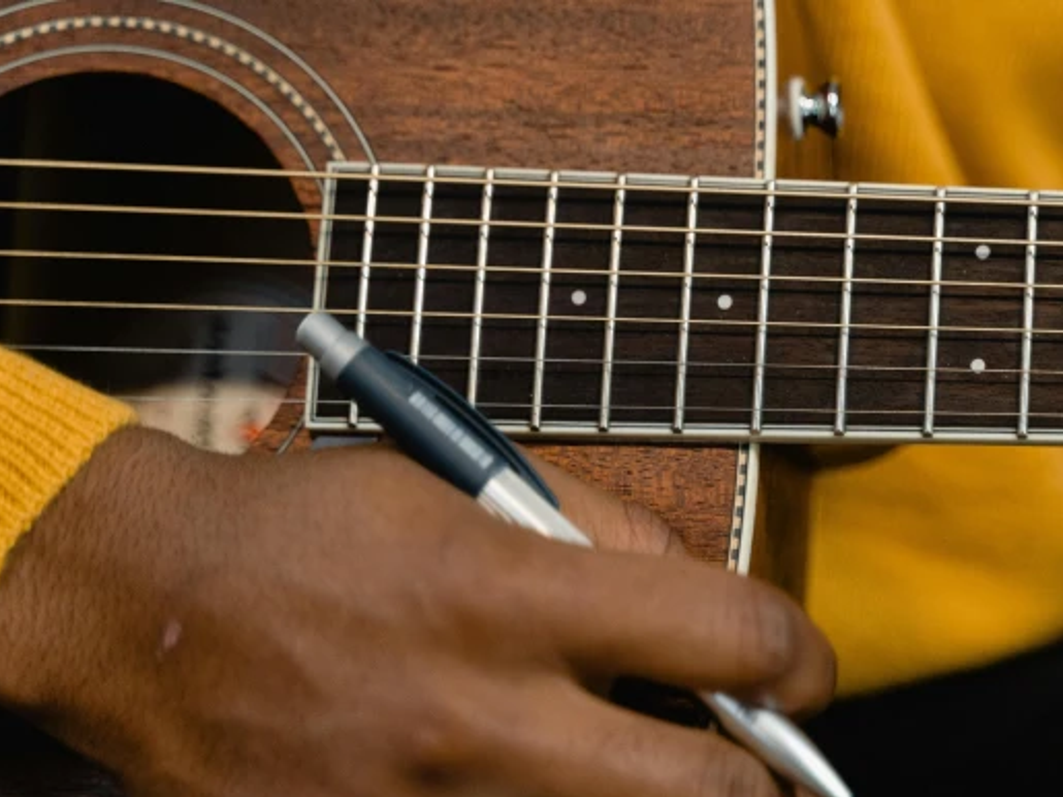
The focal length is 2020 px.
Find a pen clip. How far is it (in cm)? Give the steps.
Location: (479, 426)
Endpoints: (389, 352), (558, 500)
Size in pixels = sqrt((558 - 389)^2 + (500 - 352)^2) = 225 px
Physical size ≈ 4.2 cm
Distance = focal length * physical size / size in pixels = 2020 * 4.2 / 225 = 37.7 cm
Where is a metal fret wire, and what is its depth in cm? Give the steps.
Location: (366, 267)
Endpoints: (351, 424), (376, 166)
Size in pixels = sqrt((376 - 351)^2 + (424 - 166)^2) = 259 px
Physical size ≈ 5.6 cm
Distance = focal length * physical size / size in pixels = 2020 * 5.6 / 259 = 43.7 cm
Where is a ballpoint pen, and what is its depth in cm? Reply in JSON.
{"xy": [523, 506], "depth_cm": 37.1}
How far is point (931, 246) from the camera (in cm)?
43.6
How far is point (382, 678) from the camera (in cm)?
36.0
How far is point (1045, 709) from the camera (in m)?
0.491
